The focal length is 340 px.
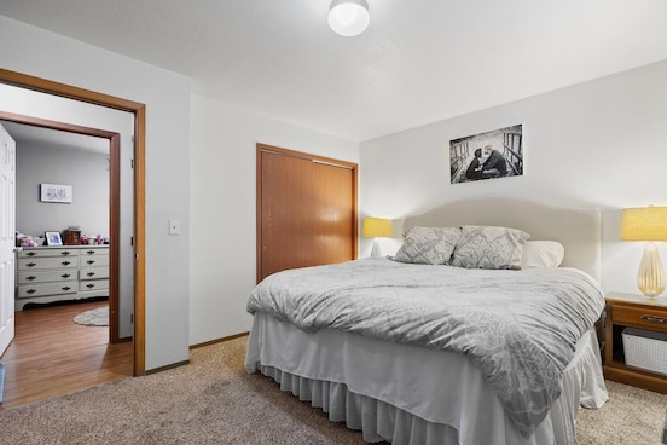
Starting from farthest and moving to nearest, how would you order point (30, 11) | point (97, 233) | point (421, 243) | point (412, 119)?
point (97, 233) > point (412, 119) > point (421, 243) > point (30, 11)

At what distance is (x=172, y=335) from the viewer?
268 centimetres

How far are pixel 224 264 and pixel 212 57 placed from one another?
184cm

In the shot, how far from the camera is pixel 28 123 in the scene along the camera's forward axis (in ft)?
10.4

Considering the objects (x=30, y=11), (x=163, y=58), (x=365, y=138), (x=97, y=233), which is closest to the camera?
(x=30, y=11)

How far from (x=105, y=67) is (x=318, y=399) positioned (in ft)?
8.71

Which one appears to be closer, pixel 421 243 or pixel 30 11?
pixel 30 11

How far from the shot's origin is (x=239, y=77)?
290 centimetres

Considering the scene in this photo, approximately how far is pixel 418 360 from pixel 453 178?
106 inches

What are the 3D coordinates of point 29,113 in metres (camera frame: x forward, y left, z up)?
(3.16, 2.71, 0.97)

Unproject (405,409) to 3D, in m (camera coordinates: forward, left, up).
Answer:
(1.45, -0.32, -0.82)

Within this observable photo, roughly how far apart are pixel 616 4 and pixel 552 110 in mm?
1236

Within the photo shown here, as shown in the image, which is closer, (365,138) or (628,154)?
(628,154)

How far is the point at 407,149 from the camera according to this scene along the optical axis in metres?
4.20

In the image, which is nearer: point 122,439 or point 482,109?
point 122,439

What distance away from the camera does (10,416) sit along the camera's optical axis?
1930 millimetres

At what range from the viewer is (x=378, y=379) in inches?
62.8

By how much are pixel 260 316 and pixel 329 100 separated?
6.96ft

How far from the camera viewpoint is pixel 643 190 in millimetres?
2536

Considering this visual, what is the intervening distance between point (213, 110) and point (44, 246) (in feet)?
12.8

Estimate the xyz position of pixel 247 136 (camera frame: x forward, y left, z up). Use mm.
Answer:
(3614, 897, 898)

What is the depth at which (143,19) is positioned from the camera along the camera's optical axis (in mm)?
2138

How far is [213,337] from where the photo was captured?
328 cm
